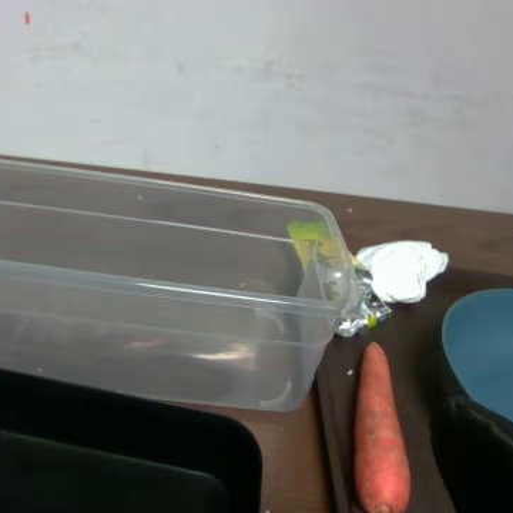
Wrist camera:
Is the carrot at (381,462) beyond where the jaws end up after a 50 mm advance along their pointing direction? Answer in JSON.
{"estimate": true}
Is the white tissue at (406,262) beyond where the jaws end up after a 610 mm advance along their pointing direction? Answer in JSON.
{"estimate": false}
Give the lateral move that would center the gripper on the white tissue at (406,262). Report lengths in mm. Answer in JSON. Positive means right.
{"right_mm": 178}
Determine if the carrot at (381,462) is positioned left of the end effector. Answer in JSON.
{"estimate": false}
